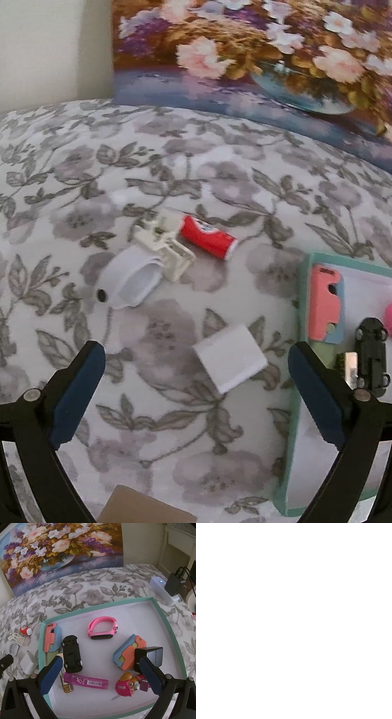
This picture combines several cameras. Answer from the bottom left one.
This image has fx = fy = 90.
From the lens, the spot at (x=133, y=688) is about 10.8 centimeters away.
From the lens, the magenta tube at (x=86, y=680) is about 13.6 centimeters away.
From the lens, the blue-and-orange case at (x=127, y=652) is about 15.4 centimeters away.
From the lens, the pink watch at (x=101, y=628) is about 20.9 centimeters away.
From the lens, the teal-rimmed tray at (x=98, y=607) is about 21.4 centimeters away.
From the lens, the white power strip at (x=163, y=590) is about 23.1 centimeters away.
